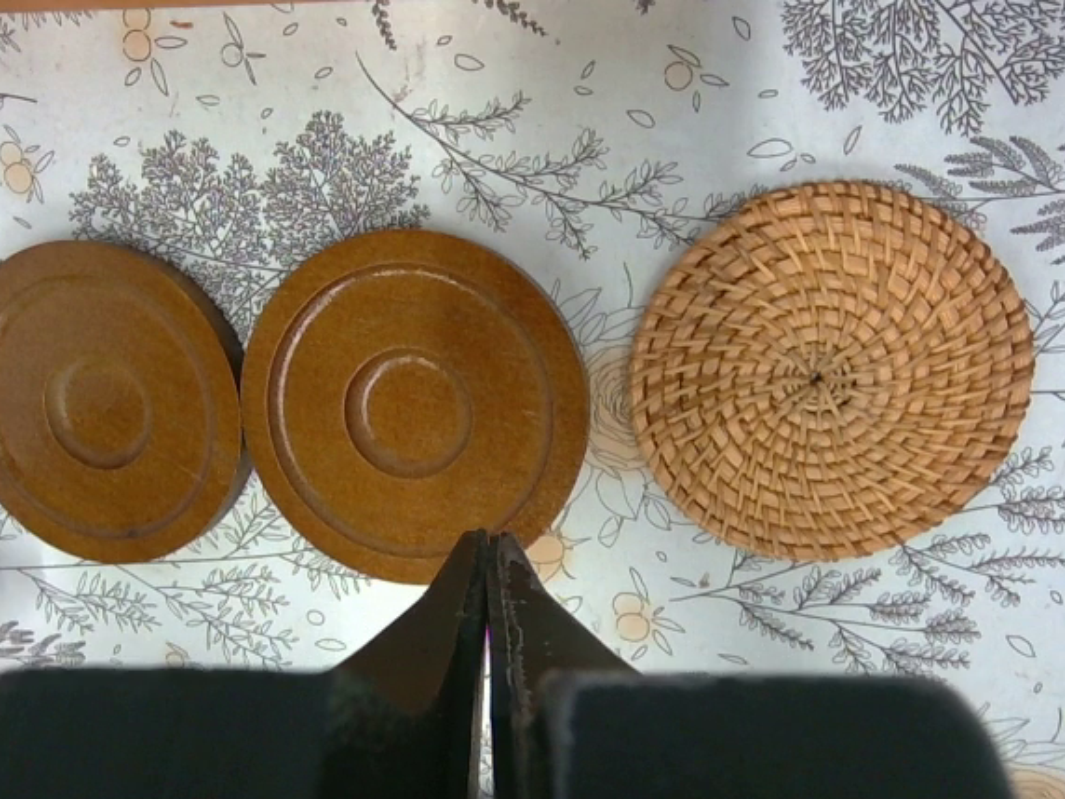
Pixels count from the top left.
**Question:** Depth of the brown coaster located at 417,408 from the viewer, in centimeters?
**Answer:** 22.4 cm

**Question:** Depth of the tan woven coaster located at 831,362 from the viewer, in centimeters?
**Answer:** 20.2 cm

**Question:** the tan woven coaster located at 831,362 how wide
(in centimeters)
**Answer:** 10.5 cm

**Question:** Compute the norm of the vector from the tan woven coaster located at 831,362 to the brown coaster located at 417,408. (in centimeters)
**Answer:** 12.0 cm

